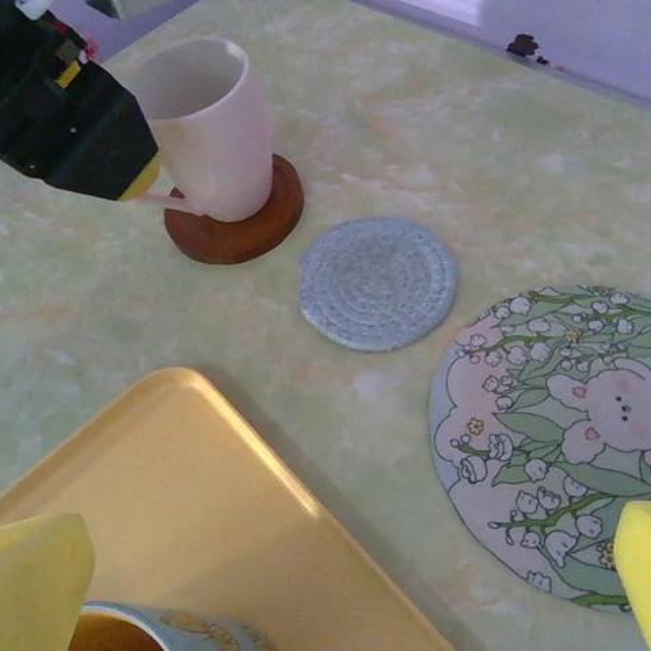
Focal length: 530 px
Q1. Would a 20 cm advance of the TCP along its approach vector fall short of the round grey-blue coaster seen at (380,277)? Answer yes or no.
A1. yes

Q2. Check whether the round grey-blue coaster lies right of the TCP. Answer yes or no.
A2. yes

Q3. the depth at the yellow tray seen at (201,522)? Report lengths in centimetres. Number only.
A3. 28.8

Q4. Need to know: does aligning with the yellow tray require a leftward move of the jaws? Answer yes or no.
A4. yes

